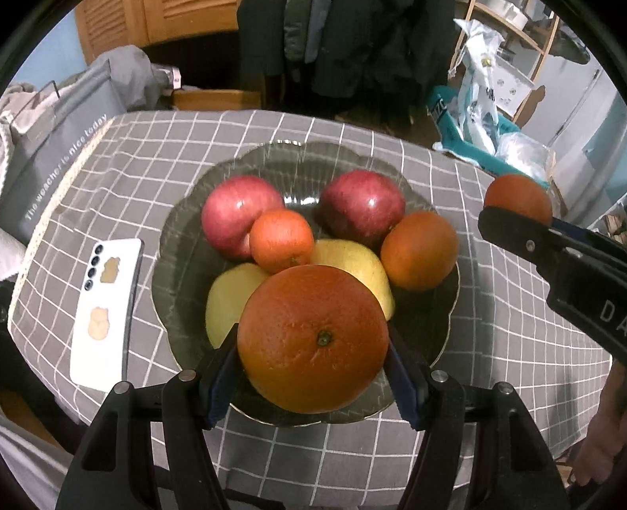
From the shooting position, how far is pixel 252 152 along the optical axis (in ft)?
0.706

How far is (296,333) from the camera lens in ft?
0.252

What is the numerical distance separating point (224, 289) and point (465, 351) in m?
0.201

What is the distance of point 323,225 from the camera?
0.766 feet

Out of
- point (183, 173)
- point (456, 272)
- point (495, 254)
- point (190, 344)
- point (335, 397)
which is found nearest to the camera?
point (335, 397)

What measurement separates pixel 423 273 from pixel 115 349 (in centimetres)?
26.0

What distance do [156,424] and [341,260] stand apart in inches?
7.97

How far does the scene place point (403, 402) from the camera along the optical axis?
68 millimetres

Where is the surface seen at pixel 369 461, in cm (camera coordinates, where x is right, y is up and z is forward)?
(4.5, -16.4, 13.6)

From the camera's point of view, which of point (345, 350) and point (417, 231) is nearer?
point (345, 350)

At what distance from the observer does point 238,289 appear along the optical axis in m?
0.147

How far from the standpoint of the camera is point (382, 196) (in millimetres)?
177

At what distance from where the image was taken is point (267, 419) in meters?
0.117

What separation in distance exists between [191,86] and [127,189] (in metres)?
0.649

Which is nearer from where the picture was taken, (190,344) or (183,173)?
(190,344)

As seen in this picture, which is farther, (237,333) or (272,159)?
(272,159)

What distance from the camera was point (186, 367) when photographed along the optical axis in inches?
4.99

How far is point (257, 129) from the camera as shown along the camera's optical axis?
0.273 m

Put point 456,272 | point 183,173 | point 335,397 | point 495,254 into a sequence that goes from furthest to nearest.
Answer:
point 183,173
point 495,254
point 456,272
point 335,397

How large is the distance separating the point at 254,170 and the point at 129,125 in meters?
0.263

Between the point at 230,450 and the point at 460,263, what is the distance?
265 millimetres

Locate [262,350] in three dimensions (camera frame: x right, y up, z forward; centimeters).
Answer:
(-1.8, -3.3, 7.8)

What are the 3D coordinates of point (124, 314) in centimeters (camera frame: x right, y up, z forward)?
(-17.2, -5.2, 16.6)
